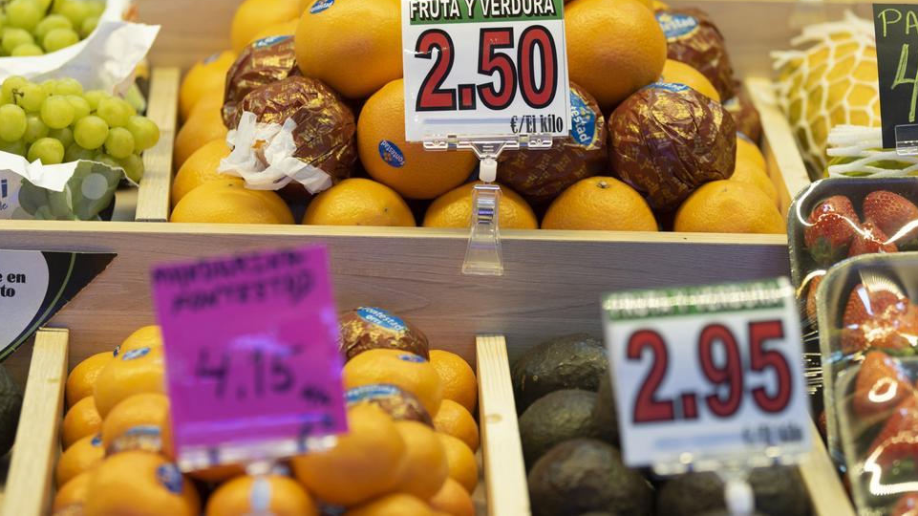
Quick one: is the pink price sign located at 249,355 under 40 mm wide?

No.

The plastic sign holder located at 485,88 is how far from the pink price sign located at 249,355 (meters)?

0.273 m.

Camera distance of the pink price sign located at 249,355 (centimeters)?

94.1 cm.

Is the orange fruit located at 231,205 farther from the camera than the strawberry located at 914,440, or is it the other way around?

The orange fruit.

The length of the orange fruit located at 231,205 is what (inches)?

2.8 in.

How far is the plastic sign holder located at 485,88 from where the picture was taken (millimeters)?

1142 mm.

